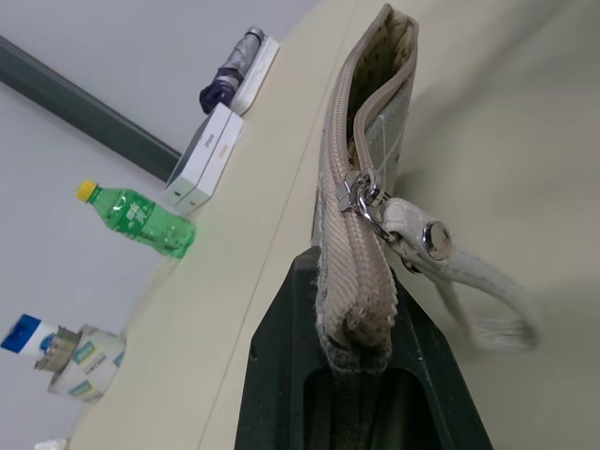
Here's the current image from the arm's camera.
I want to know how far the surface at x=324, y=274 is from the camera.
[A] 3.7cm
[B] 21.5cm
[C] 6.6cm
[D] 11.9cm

[C] 6.6cm

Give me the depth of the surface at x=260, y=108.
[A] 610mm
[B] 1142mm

[A] 610mm

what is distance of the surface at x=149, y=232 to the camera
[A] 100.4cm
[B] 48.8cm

[B] 48.8cm

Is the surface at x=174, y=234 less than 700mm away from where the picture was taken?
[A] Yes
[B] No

[A] Yes

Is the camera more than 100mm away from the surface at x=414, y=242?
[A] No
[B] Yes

[A] No

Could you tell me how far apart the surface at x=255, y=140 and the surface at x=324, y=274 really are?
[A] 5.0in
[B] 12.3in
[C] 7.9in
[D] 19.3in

[D] 19.3in

